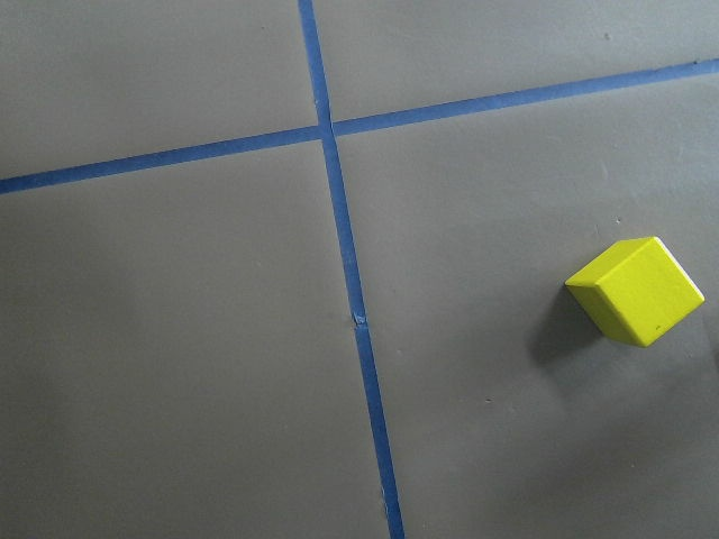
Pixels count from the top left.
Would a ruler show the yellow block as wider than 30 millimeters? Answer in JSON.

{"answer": true}

